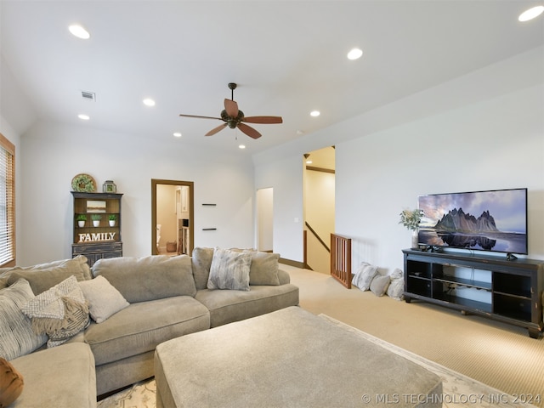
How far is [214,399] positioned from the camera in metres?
1.17

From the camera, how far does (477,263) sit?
2.99m

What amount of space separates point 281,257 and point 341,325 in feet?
12.5

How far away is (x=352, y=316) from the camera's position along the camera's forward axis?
10.7 ft

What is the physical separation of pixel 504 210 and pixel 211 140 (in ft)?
18.2

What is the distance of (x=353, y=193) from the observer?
16.8 feet

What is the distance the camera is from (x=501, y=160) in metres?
3.21

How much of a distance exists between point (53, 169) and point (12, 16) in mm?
3600

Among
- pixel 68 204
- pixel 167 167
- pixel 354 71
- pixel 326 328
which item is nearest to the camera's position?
pixel 326 328

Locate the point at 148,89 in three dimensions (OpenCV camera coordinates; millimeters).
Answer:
(-1769, -1636, 3521)

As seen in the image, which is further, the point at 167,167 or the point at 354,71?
the point at 167,167

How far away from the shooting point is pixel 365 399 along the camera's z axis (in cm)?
117

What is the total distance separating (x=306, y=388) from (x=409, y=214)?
134 inches

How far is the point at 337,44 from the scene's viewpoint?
254 centimetres

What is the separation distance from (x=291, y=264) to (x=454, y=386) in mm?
4593

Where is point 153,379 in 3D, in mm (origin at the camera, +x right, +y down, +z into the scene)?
(-977, 1446, 2027)

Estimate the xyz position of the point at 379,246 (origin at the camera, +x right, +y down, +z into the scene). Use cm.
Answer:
(200, 80, 459)

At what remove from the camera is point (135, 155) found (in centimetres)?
585

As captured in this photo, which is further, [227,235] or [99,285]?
[227,235]

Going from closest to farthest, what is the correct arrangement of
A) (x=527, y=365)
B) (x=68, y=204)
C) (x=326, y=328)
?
(x=326, y=328), (x=527, y=365), (x=68, y=204)

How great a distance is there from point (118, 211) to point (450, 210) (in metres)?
6.33

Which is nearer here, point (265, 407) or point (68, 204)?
point (265, 407)

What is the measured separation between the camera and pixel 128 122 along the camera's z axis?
4.90 m
